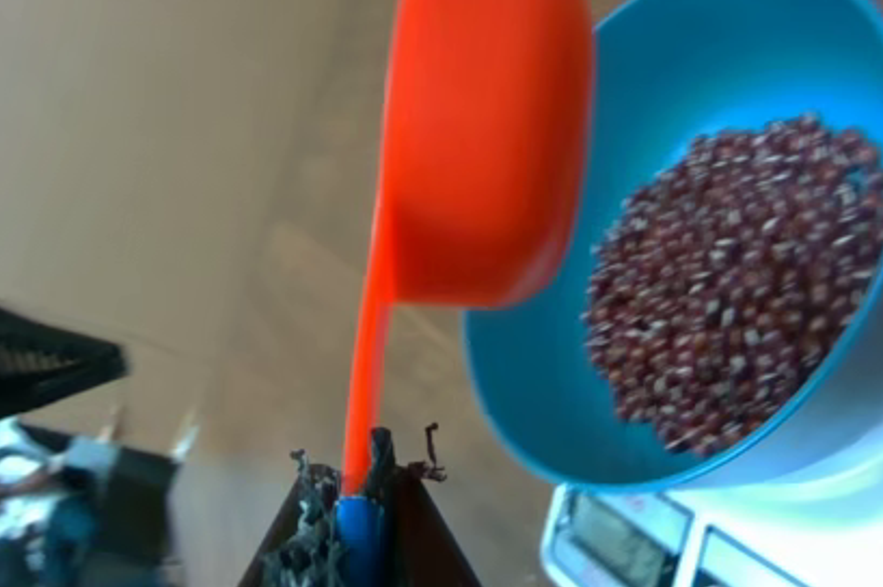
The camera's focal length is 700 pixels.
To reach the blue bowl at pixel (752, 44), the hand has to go right.
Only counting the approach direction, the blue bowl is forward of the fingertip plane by 17.0 cm.
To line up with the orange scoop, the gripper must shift right.
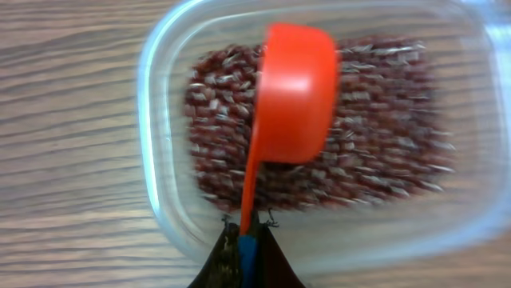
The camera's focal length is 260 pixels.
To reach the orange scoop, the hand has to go right.
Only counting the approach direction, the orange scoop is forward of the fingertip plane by 3.2 cm.
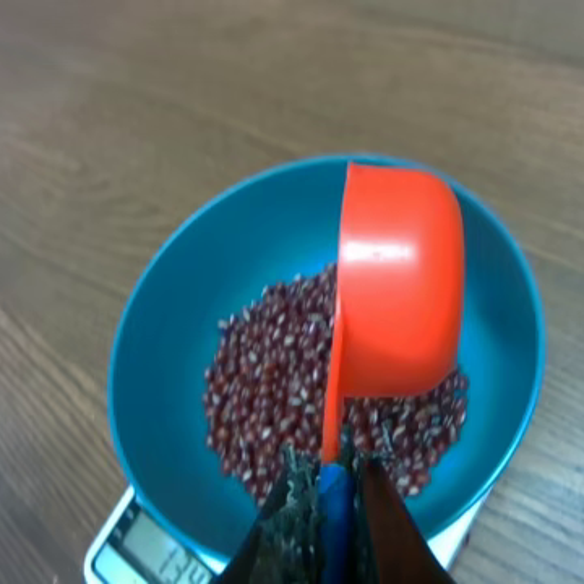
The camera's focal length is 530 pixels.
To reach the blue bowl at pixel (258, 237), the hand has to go left.
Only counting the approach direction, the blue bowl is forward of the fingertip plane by 17.4 cm.
